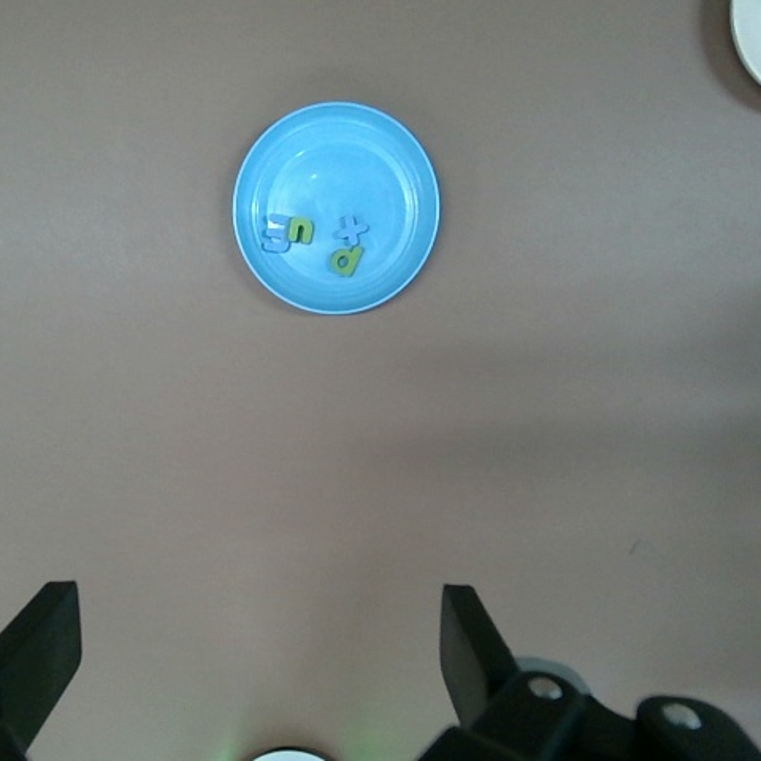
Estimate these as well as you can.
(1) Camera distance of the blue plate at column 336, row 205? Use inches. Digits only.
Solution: 23.9
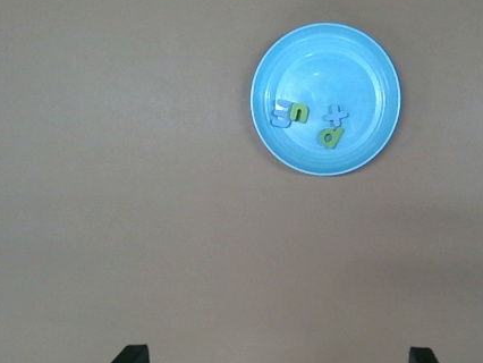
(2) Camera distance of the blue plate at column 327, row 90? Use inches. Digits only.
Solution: 23.6
